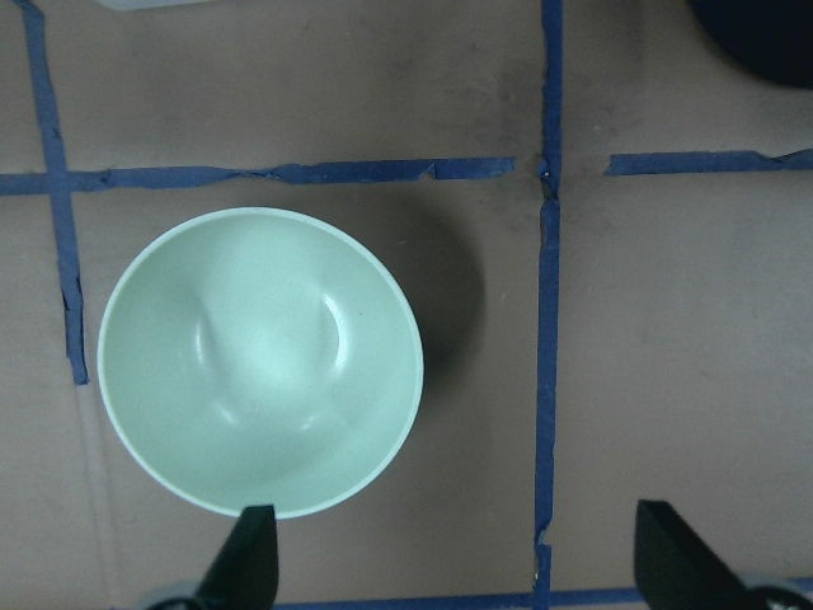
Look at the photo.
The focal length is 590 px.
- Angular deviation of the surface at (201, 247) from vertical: 22°
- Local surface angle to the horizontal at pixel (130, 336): 69°
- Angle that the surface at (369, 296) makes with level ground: 57°
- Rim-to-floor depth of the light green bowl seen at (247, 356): 5.1 centimeters
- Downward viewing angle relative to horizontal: 78°
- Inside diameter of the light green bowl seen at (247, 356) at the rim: 13.0 centimeters
